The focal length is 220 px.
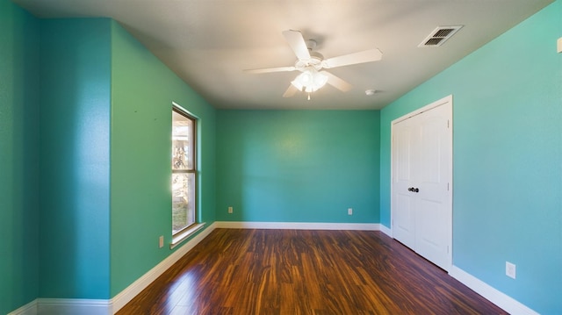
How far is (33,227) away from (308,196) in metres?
3.63

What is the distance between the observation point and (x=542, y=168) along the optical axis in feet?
5.23

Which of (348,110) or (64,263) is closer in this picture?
(64,263)

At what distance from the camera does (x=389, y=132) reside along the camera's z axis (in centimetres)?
402

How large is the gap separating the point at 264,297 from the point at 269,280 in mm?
322

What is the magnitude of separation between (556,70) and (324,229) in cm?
359

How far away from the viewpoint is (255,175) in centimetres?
437

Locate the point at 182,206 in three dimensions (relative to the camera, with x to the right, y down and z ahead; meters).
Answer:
(-1.44, 0.72, 3.21)

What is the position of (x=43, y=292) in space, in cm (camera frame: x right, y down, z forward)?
(-186, 106, 172)

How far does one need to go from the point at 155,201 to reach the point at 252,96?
81.6 inches

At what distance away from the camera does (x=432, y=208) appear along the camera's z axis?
2812 millimetres

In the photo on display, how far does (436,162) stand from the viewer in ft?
8.98

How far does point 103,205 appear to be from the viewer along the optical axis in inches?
67.7

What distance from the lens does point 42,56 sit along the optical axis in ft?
5.73

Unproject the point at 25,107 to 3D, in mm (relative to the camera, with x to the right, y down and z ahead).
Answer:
(-1906, -374, 1644)

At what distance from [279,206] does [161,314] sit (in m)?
2.75

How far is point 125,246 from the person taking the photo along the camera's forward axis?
6.19 ft

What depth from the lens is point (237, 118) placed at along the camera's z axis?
441 centimetres

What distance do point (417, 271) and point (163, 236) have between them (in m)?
2.96

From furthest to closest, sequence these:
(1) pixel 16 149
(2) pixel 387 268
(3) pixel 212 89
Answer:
(3) pixel 212 89 → (2) pixel 387 268 → (1) pixel 16 149

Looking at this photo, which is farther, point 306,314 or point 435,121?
point 435,121

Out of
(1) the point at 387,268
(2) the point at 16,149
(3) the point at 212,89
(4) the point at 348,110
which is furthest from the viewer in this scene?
(4) the point at 348,110
